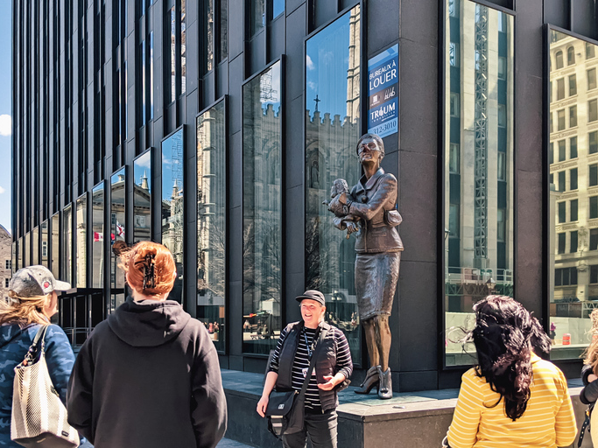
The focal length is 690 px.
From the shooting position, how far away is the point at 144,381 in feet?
11.4

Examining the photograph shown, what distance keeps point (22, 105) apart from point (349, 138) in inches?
1742

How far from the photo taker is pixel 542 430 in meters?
3.38

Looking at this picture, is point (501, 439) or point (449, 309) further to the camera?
point (449, 309)

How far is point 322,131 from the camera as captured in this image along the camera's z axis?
12.6 m

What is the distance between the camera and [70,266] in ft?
104

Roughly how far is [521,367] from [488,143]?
8.66 meters

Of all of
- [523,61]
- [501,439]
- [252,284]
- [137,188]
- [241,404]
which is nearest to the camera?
[501,439]

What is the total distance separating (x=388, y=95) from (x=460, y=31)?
1.76 meters

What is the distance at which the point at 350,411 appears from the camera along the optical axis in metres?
7.63

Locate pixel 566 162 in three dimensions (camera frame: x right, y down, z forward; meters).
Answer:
(4.86, -1.12, 12.42)

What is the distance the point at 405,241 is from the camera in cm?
1025

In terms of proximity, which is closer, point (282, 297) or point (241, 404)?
point (241, 404)

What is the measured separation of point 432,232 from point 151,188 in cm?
1260

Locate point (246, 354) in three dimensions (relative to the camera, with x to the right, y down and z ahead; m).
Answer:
(-1.14, 2.83, 14.88)

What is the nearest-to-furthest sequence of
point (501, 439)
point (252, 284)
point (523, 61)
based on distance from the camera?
1. point (501, 439)
2. point (523, 61)
3. point (252, 284)

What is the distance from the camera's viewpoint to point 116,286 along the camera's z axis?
24.9 m

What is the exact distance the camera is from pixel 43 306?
428 cm

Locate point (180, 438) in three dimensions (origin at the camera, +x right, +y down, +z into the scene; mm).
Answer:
(-597, 1086, 3473)

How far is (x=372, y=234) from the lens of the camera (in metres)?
8.73

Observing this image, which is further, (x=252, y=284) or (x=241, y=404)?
(x=252, y=284)

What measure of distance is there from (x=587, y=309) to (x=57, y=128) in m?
31.1

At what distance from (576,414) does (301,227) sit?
19.1 ft
